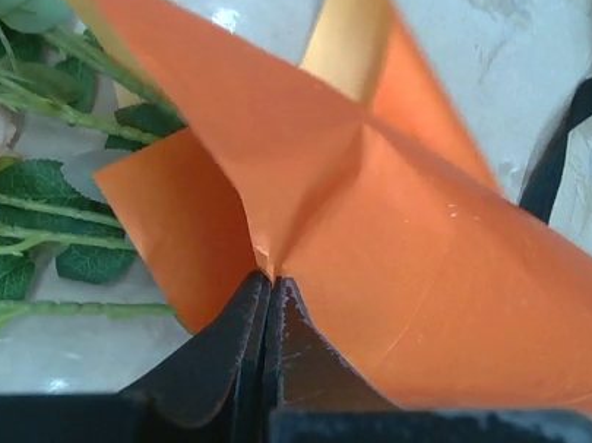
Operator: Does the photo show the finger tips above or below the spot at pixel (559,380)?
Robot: above
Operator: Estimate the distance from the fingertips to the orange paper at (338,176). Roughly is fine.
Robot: 5 centimeters
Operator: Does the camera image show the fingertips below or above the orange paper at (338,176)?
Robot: below
